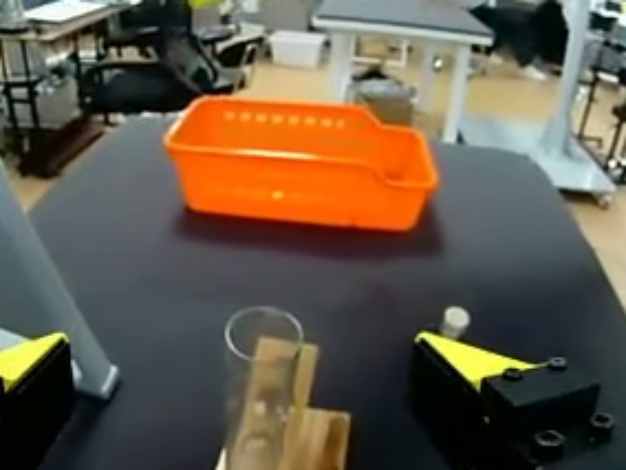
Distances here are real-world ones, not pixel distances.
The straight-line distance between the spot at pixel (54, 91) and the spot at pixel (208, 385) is 239 centimeters.
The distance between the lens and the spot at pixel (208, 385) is 34 centimeters.
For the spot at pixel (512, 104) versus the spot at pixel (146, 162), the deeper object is the spot at pixel (512, 104).
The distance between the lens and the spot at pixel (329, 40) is 383 centimeters.
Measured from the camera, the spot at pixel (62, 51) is 269 centimeters away.
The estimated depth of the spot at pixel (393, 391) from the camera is 35 centimeters.
